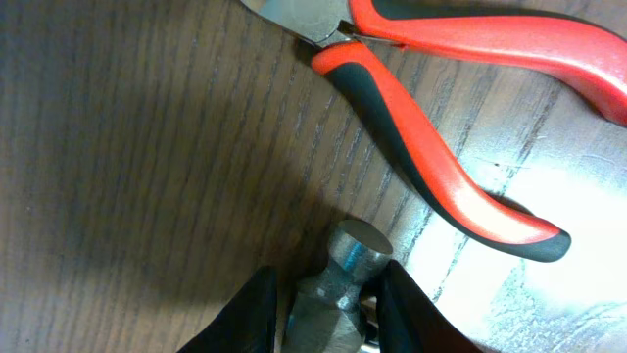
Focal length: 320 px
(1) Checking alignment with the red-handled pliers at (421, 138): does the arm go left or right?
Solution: Right
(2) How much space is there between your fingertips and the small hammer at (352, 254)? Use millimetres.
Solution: 23 millimetres
